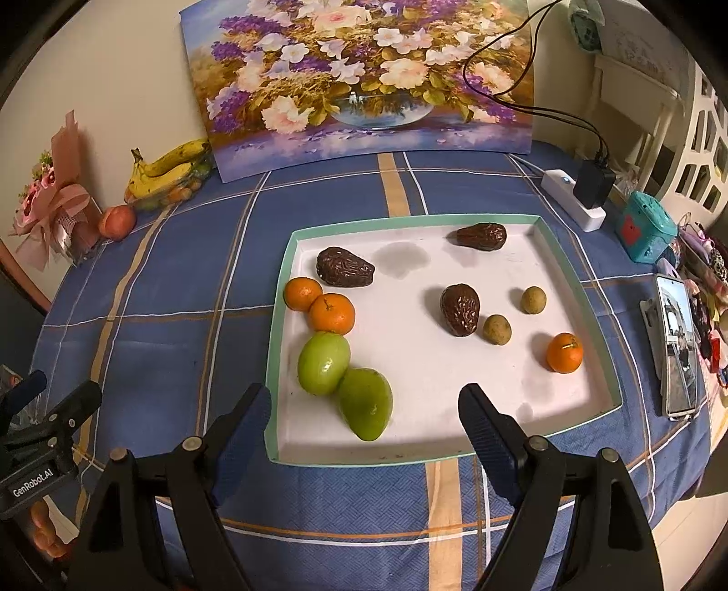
Give an estimate of the overall length of the dark brown wrinkled fruit at [340, 267]. (Unit: meters)
Answer:
0.054 m
What would you say the width of the dark brown wrinkled fruit at [340, 267] is? (Unit: meters)
Answer:
0.035 m
Roughly how far is the floral painting at [294, 81] from the dark brown wrinkled fruit at [340, 267] in the actual scene? (Unit: meters)
Answer:
0.342 m
